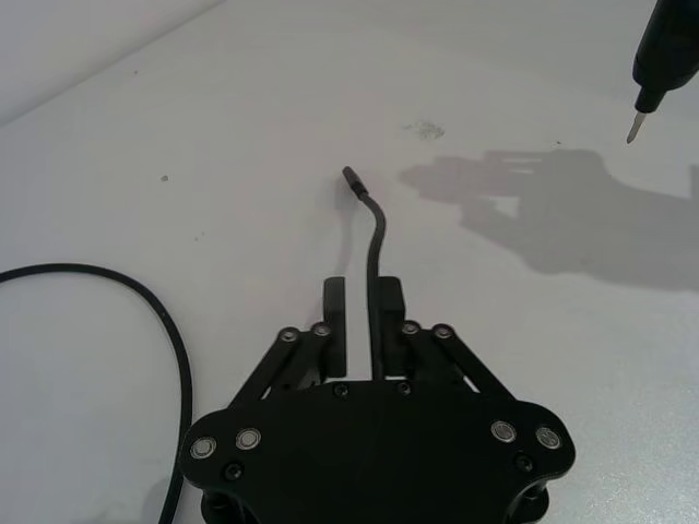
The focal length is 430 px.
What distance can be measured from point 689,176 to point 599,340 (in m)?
0.144

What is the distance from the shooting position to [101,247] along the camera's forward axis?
27.6cm

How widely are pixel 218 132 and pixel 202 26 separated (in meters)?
0.197

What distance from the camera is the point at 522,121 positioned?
0.316 meters

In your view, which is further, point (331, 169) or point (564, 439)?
point (331, 169)

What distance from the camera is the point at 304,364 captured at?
13.8 cm

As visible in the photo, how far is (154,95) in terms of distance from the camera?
37.5cm

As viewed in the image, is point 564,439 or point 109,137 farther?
point 109,137

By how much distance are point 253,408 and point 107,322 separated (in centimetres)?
17.9

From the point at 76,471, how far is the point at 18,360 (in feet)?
0.261

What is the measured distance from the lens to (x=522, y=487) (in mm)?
89

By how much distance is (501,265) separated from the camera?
0.795ft

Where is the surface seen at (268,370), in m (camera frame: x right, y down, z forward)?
(-0.025, 0.033, 0.135)

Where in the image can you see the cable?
(377, 234)

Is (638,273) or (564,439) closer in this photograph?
(564,439)

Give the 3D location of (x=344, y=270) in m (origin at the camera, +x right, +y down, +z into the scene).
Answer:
(-0.002, 0.004, 0.250)

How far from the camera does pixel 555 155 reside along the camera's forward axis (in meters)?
0.292

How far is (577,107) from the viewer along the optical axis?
322mm
